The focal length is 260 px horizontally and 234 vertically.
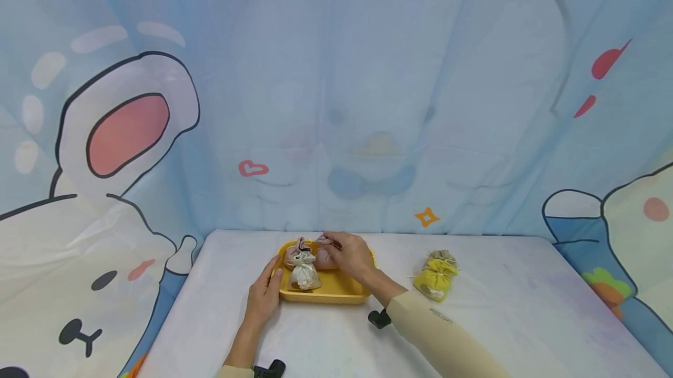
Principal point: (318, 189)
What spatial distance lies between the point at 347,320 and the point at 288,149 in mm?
445

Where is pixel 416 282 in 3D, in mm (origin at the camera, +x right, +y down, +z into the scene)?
(235, 248, 619)

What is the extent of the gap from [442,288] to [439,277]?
0.03 metres

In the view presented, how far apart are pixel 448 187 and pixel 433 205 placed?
79mm

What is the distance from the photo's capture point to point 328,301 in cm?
59.7

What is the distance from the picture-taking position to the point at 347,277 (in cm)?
64.9

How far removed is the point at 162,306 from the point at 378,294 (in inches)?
18.37

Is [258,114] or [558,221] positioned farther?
[558,221]

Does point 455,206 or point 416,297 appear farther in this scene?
point 455,206

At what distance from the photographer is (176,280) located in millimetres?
626

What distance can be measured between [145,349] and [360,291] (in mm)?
462

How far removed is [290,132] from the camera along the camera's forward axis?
0.54 meters

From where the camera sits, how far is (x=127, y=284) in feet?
1.57

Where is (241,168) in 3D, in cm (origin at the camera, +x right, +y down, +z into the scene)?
(-17.8, -5.4, 59.2)

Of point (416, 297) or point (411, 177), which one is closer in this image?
point (416, 297)

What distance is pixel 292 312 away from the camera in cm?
58.5

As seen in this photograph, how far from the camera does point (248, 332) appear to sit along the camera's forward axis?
494mm

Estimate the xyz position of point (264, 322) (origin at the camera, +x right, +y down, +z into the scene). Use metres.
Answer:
(-0.111, 0.302, 0.524)

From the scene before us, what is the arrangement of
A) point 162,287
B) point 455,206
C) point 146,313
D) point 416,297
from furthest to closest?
1. point 455,206
2. point 162,287
3. point 146,313
4. point 416,297

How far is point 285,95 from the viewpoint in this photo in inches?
19.00

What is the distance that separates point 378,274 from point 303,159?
31.9 centimetres

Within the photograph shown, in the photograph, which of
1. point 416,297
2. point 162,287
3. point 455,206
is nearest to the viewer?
point 416,297

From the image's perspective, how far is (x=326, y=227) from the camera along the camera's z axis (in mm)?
777
